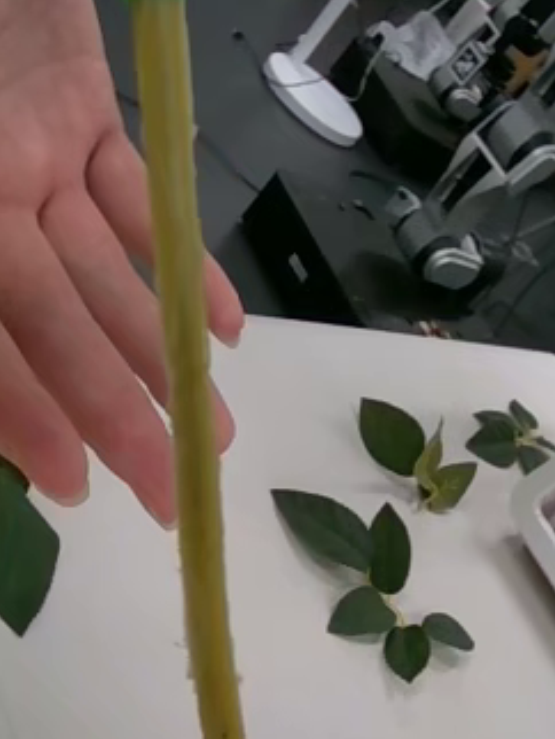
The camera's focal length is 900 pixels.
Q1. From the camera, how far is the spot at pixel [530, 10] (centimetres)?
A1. 246.1 cm

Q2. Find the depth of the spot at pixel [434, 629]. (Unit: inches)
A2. 21.6 in

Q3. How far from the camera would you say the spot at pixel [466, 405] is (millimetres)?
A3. 840 mm

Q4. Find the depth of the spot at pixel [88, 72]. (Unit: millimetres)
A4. 247 mm

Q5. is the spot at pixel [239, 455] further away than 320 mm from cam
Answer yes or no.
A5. yes

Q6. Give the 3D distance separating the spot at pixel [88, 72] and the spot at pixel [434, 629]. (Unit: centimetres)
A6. 41.2 cm

